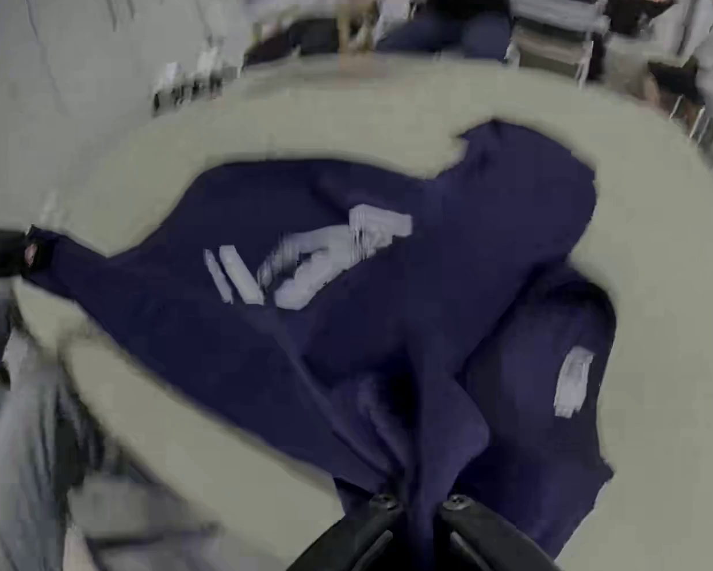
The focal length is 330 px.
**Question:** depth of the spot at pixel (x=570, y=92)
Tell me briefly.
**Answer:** Somewhere near 640 mm.

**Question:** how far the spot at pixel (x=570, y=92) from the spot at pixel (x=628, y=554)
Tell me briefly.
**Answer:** Roughly 951 mm in a straight line.

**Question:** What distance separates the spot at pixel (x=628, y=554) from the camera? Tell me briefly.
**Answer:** About 121 mm.

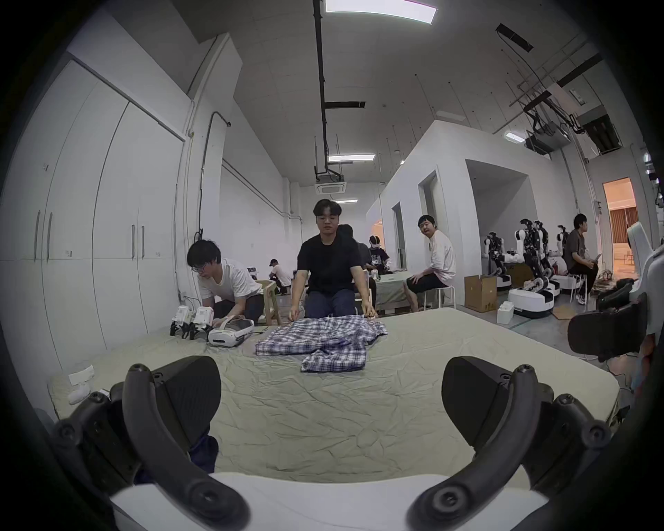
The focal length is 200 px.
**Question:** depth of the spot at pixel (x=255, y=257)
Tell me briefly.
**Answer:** Somewhere near 5541 mm.

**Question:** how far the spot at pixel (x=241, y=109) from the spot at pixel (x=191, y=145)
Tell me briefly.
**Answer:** Roughly 3924 mm in a straight line.

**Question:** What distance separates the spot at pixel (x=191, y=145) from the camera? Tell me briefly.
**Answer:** About 1678 mm.

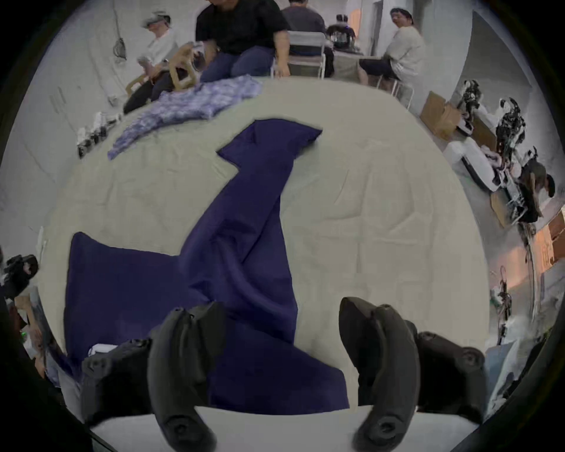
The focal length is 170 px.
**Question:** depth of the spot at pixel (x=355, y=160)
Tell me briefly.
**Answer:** Somewhere near 253 mm.

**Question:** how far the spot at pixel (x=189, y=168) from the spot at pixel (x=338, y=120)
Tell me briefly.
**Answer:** Roughly 332 mm in a straight line.

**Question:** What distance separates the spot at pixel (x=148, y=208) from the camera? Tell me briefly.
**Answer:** About 224 mm.

